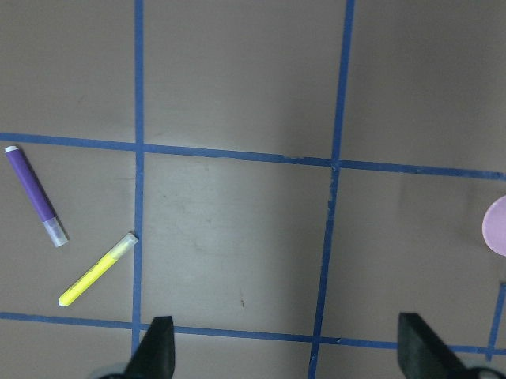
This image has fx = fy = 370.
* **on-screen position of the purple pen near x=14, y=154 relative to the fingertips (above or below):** above
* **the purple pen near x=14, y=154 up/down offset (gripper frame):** 6.9 cm up
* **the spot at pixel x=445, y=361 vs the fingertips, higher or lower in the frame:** lower
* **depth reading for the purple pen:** 43.7 cm
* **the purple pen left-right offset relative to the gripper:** 30.2 cm to the left
